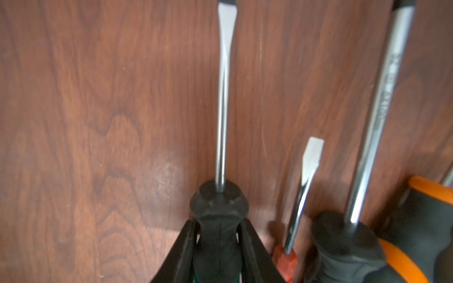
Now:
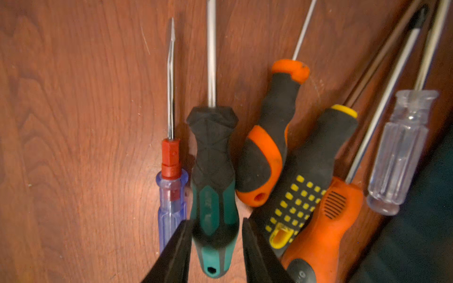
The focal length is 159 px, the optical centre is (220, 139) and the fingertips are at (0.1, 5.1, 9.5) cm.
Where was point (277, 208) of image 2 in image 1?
out of view
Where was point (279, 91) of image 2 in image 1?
[430, 218]
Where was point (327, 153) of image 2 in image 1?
out of view
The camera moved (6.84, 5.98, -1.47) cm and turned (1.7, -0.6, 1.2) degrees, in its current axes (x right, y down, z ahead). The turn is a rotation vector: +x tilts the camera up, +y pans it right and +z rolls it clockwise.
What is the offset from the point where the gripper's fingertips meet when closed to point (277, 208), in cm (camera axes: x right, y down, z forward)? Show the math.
Match in image 1: out of view, so can't triangulate
Depth by eye ≈ 9.6 cm
Right of the camera ≈ 3.4 cm
Down from the camera ≈ 3.9 cm
Offset = (right, down, depth) - fingertips = (3.4, 3.9, 9.6) - (0.1, 5.1, 9.5) = (3.3, -1.2, 0.1) cm
Between the fingers? maybe
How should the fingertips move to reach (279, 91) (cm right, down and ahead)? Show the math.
Match in image 1: (430, 218)
Lens distortion: small
Corrected for the turn = (430, 218) rotated by (-1.7, 0.6, -1.2) degrees = (440, 221)
Parallax in x = 440 - 279 = 161 px
Pixels from centre = 440 - 220 = 220 px
Depth = (focal length · move right - pixels from centre · move ahead) / parallax = (159 · 6.84 - 220 · (-1.47)) / 161 = (1087.56 - (-323.4)) / 161 = 1410.96 / 161 = 8.8 cm
Right of the camera ≈ 3.3 cm
Down from the camera ≈ -2.5 cm
Offset = (right, down, depth) - fingertips = (3.3, -2.5, 8.8) - (0.1, 5.1, 9.5) = (3.2, -7.6, -0.7) cm
Between the fingers? no
